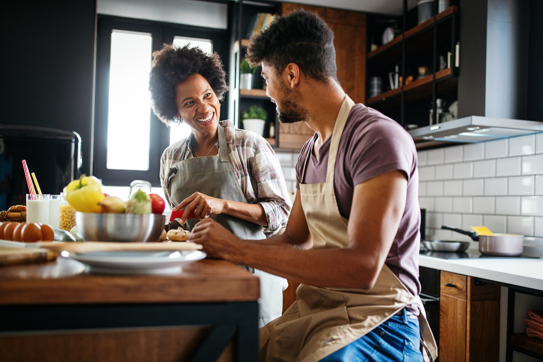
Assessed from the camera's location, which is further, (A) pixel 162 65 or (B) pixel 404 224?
(A) pixel 162 65

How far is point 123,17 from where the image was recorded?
11.8 ft

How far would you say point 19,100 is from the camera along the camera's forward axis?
280 cm

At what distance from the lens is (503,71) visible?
97.3 inches

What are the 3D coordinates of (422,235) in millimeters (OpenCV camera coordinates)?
(1145, 417, 3342)

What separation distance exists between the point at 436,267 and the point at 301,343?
1.39 meters

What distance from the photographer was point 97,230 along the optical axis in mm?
865

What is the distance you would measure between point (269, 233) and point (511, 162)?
1.65 m

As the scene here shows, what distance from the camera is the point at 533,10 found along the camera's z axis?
2570 millimetres

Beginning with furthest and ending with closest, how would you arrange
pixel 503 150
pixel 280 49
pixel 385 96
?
pixel 385 96, pixel 503 150, pixel 280 49

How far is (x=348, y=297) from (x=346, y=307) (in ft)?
0.09

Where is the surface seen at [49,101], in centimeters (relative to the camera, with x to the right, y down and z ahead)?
(-144, -52, 284)

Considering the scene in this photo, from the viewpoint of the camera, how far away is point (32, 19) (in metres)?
2.85

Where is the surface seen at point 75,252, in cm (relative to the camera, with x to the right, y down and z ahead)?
(-32, 12, 72)

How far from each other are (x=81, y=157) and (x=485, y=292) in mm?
2460

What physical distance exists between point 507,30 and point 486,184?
0.92 metres

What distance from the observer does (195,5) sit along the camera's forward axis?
3.70m

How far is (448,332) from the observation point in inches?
86.9

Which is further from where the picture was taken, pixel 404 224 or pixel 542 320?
pixel 542 320

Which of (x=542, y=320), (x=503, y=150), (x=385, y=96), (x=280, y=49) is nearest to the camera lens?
(x=280, y=49)

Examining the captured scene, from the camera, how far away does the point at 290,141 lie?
3.48 metres

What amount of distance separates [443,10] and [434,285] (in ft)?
5.68

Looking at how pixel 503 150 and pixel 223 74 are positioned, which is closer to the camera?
pixel 223 74
